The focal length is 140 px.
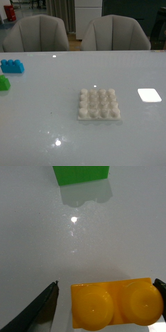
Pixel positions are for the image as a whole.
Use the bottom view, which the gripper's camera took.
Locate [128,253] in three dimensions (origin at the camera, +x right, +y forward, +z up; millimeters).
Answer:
(50, 149, -5)

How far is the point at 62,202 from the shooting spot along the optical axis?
0.172 metres

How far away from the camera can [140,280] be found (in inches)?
3.68

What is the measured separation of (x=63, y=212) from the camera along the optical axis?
168 millimetres

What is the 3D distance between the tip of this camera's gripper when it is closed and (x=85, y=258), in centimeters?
5.2

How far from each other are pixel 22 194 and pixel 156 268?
18.2 centimetres

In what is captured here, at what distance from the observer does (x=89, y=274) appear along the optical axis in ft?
0.475

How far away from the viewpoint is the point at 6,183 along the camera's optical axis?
183 millimetres

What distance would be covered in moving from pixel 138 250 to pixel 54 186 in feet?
0.429

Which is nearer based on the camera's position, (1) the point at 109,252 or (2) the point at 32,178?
(1) the point at 109,252

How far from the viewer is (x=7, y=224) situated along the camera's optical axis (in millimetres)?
167

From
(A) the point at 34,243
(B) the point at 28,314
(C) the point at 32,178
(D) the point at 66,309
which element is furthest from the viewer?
(C) the point at 32,178

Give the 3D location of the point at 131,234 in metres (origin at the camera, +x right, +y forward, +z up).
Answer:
(0.055, 0.156, 0.017)

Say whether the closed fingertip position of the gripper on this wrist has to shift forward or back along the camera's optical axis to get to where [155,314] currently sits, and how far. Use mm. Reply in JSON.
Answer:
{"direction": "back", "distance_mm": 21}

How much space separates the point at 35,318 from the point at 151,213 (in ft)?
0.529

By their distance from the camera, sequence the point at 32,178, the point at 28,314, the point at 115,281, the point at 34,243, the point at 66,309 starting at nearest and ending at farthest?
the point at 28,314 → the point at 115,281 → the point at 66,309 → the point at 34,243 → the point at 32,178

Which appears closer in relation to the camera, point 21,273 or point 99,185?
point 21,273

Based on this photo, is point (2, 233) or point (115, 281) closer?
point (115, 281)

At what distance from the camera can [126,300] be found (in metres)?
0.085

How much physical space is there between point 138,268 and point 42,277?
4.04 inches

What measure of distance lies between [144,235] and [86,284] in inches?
3.93

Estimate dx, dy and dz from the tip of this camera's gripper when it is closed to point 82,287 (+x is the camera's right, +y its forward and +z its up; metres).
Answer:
(-0.014, -0.009, -0.003)

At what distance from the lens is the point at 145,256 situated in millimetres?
147

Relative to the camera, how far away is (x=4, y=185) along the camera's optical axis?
183mm

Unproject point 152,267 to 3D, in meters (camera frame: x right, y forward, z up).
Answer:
(0.074, 0.144, -0.020)

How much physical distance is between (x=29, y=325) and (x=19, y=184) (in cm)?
17.8

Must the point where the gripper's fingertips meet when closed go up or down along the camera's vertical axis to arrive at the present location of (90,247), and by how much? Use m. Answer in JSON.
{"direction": "up", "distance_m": 0.024}
